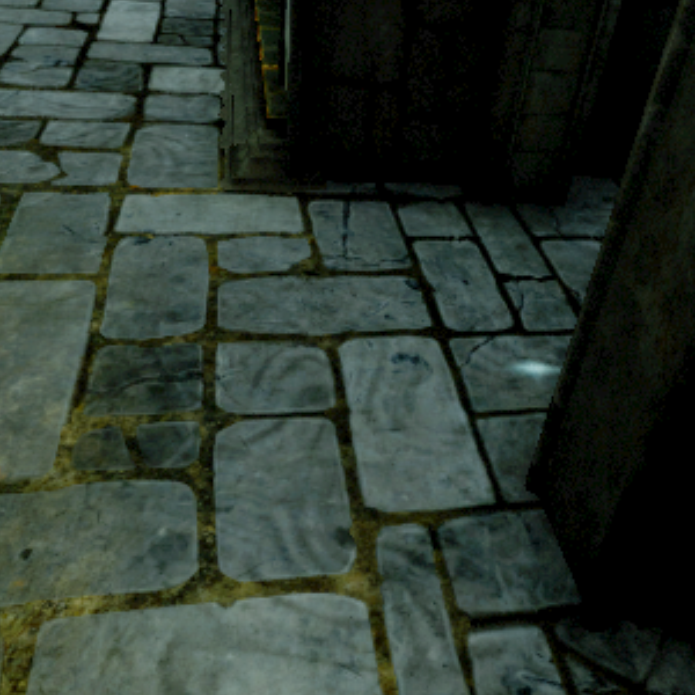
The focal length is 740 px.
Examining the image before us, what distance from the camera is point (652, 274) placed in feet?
5.76

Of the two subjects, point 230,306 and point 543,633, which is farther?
point 230,306

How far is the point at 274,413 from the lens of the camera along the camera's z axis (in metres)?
2.75

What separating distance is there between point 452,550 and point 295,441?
676 mm

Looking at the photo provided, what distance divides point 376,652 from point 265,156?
2849 millimetres

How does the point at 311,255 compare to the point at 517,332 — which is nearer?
the point at 517,332

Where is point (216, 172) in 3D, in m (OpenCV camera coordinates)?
(-0.71, -0.98, 4.19)

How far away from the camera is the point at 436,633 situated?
2.10m

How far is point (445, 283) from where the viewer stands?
3489 millimetres

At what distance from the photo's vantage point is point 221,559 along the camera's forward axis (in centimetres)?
226

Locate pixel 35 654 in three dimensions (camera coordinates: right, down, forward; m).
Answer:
(-0.79, 0.79, 2.01)

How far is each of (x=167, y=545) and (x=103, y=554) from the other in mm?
180

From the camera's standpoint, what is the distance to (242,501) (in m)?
2.43

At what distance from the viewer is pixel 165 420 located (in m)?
2.69

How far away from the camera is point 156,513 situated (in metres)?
2.38

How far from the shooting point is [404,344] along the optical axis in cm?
310

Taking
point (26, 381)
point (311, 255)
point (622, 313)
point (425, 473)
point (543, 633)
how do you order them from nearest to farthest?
1. point (622, 313)
2. point (543, 633)
3. point (425, 473)
4. point (26, 381)
5. point (311, 255)

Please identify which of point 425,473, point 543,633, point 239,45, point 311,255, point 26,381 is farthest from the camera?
point 239,45

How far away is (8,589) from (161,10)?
5.64 metres

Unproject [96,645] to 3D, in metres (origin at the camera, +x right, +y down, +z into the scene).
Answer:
(-0.65, 0.78, 2.04)

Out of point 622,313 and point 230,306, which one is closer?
point 622,313

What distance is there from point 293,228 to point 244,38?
263cm

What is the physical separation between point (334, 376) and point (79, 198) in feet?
6.06
